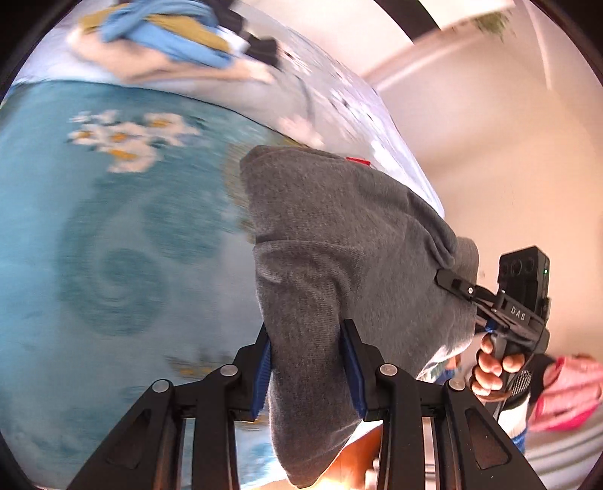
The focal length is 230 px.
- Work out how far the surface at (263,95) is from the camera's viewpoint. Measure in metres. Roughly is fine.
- About 0.39 m
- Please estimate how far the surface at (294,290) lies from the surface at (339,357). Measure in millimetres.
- About 41 mm
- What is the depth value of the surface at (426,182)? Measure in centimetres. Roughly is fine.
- About 91 cm
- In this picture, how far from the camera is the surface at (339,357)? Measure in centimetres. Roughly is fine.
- About 11 cm
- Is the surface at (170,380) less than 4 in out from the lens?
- No
